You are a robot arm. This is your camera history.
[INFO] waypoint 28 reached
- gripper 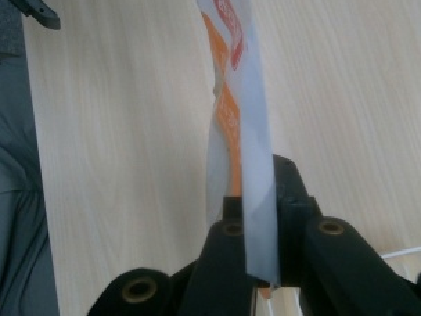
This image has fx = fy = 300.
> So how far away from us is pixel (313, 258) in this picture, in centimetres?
6.4 centimeters.
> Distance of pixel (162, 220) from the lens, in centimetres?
32.3 centimeters.
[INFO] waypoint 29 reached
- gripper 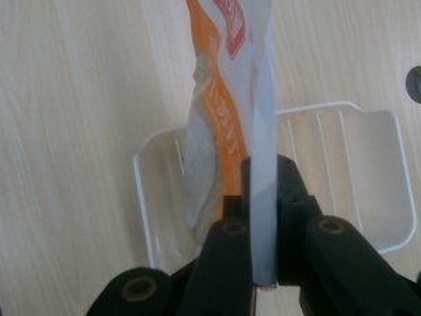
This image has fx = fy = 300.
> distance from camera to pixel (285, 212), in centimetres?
7.6 centimeters.
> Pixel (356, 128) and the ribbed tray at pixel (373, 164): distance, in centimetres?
4.1 centimeters.
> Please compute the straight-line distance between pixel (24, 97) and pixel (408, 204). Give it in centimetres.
37.3 centimeters.
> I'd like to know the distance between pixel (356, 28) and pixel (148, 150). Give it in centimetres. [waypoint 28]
30.2 centimeters.
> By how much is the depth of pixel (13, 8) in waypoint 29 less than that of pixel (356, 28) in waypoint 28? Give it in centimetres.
6.7 centimeters.
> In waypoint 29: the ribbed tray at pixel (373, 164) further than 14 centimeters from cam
Yes.
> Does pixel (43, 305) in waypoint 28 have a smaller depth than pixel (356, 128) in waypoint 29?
No.
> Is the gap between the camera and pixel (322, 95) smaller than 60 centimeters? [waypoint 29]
Yes.
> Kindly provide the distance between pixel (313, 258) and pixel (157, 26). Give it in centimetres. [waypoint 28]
35.8 centimeters.
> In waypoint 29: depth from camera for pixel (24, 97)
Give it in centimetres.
30.3 centimeters.
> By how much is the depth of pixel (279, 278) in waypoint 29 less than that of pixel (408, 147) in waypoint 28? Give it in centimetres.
26.7 centimeters.
